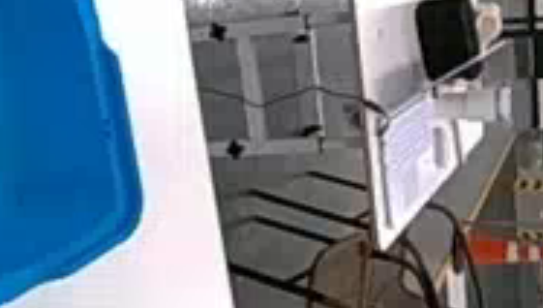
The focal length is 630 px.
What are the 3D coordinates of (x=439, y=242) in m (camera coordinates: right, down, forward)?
(1.292, 0.679, 4.689)

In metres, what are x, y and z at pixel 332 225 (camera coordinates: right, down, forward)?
(0.270, 0.307, 2.717)

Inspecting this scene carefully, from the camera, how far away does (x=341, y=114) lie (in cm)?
287.7

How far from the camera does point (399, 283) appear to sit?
227.4 cm

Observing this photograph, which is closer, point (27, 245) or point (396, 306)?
point (27, 245)

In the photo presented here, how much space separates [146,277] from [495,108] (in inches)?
50.82

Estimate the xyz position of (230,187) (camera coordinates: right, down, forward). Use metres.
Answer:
(-0.124, 0.108, 2.090)

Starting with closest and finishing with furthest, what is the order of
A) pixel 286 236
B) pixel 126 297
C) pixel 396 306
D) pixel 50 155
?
pixel 50 155, pixel 126 297, pixel 396 306, pixel 286 236

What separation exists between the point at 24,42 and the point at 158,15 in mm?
173

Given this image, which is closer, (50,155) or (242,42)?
(50,155)

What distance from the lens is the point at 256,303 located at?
2217 mm

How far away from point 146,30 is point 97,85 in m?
0.161

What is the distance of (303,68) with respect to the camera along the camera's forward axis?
2448mm

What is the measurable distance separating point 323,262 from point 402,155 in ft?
1.479

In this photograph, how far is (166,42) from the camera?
1.923 feet

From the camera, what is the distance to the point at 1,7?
0.418 m

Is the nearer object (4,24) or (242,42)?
(4,24)

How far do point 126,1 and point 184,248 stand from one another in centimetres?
22.8

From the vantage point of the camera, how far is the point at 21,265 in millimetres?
370

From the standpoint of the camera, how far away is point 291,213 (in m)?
2.469

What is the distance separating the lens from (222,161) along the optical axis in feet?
6.722

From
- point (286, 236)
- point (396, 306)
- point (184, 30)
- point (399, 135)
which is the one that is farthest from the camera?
point (286, 236)

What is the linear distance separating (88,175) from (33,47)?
87 millimetres
